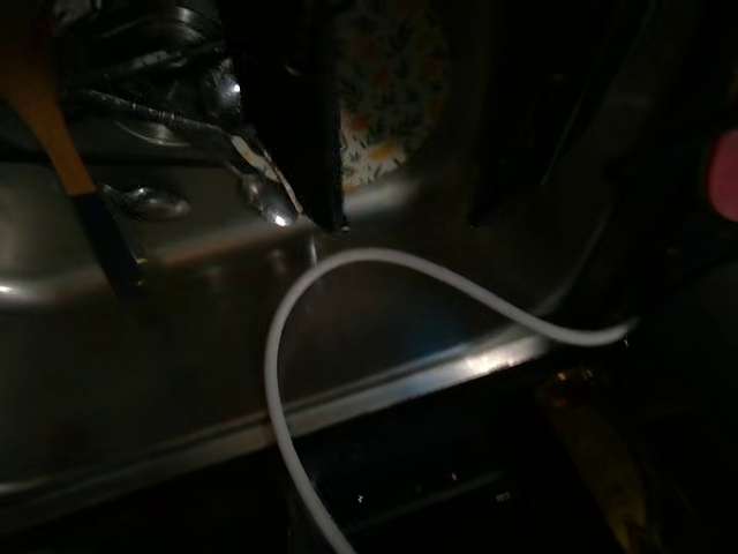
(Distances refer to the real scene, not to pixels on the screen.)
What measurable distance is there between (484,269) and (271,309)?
0.197m

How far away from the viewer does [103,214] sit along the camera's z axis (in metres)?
0.356

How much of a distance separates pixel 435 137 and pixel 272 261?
19.8cm

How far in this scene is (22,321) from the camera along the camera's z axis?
1.269 ft

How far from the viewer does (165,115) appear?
0.337 metres

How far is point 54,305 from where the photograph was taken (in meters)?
0.404

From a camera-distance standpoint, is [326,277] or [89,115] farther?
[326,277]

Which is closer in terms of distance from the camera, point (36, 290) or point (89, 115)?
point (89, 115)

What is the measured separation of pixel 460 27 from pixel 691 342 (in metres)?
0.289

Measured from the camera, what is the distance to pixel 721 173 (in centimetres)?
18.4

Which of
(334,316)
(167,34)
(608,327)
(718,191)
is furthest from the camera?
(334,316)

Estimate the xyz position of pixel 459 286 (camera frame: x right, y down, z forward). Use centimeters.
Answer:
(7.8, 0.0, 38.1)

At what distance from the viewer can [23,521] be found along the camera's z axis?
1.165 feet

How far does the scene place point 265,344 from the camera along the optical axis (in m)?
0.410

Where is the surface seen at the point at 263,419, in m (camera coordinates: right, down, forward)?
(-0.085, 0.111, 0.380)

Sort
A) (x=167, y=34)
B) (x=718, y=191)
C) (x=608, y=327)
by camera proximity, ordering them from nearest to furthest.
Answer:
(x=718, y=191) → (x=167, y=34) → (x=608, y=327)

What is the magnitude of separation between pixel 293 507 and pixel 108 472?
14.9 centimetres

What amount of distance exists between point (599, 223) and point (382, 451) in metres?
0.280

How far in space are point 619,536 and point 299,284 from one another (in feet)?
1.096

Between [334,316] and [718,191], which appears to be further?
[334,316]

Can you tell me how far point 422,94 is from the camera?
0.395 m

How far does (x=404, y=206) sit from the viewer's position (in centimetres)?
46.2

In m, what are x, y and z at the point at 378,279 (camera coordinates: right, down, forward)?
(0.012, -0.006, 0.440)
